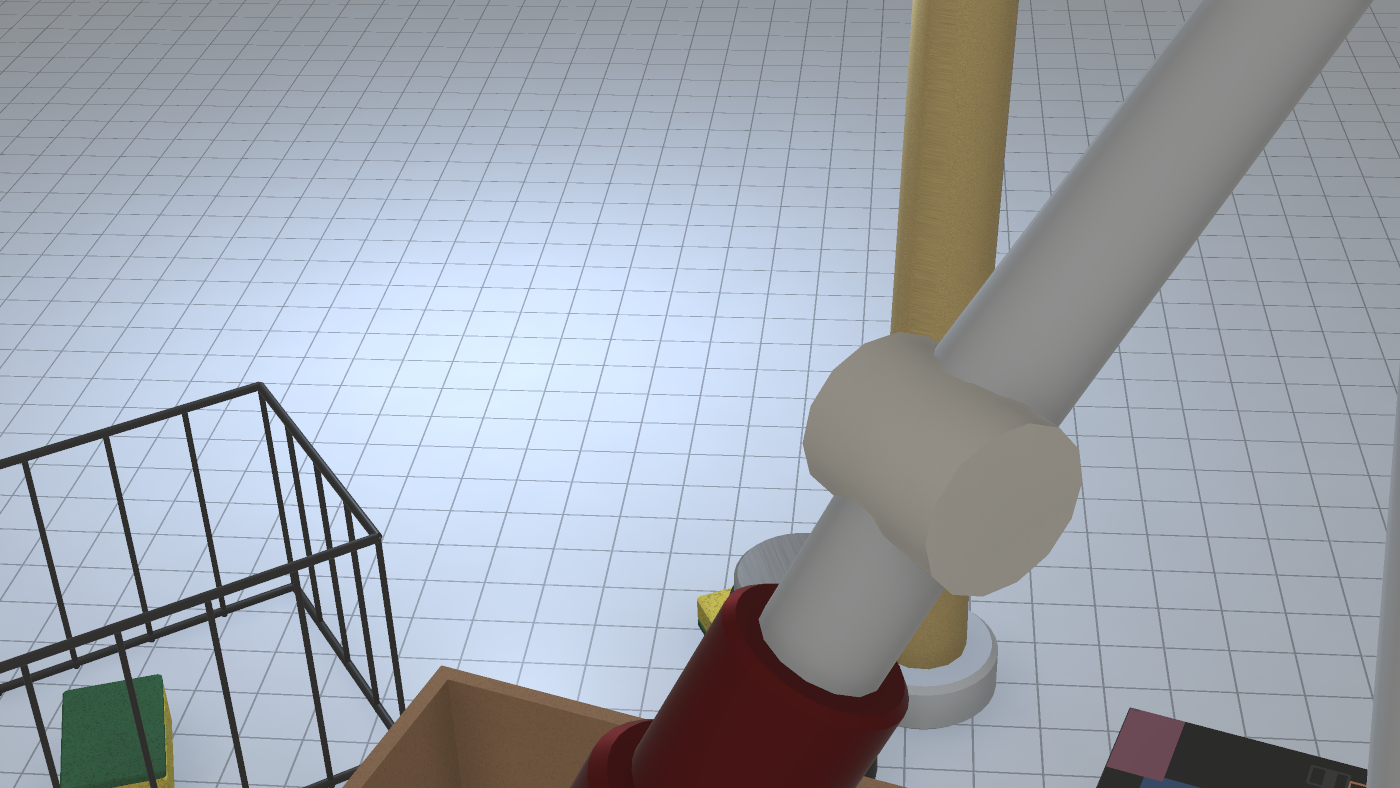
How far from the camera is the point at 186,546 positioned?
1.431 metres

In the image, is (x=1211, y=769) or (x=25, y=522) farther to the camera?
(x=25, y=522)

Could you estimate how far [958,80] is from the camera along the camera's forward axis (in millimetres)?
1068

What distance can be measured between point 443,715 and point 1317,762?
48.4 cm

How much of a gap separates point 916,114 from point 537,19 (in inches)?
49.51

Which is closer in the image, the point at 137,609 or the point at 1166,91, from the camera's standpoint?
the point at 1166,91

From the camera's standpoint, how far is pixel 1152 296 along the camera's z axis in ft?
1.833

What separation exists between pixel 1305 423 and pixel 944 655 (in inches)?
17.53

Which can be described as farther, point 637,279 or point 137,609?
point 637,279

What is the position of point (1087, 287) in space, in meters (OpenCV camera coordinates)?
(0.105, -0.029, 0.542)

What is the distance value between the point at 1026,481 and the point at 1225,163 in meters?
0.111

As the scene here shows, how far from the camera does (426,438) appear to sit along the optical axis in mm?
1542

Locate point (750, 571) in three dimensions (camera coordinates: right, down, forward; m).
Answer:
(0.029, 0.101, 1.135)

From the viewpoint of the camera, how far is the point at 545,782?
112.4cm

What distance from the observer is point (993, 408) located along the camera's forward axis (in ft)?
1.717

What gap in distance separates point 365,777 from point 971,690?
15.38 inches

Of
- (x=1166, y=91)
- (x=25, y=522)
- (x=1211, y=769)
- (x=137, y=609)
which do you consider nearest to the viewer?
(x=1166, y=91)

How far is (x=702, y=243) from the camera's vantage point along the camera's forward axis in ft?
5.910

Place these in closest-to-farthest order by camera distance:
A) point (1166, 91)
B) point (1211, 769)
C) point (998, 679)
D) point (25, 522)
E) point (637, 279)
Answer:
1. point (1166, 91)
2. point (1211, 769)
3. point (998, 679)
4. point (25, 522)
5. point (637, 279)

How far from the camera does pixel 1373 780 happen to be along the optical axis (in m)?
0.895

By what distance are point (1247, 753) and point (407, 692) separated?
52.6cm

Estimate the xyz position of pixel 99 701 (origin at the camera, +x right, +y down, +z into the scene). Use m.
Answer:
(-0.371, 0.190, 1.230)

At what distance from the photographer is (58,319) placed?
5.638 feet
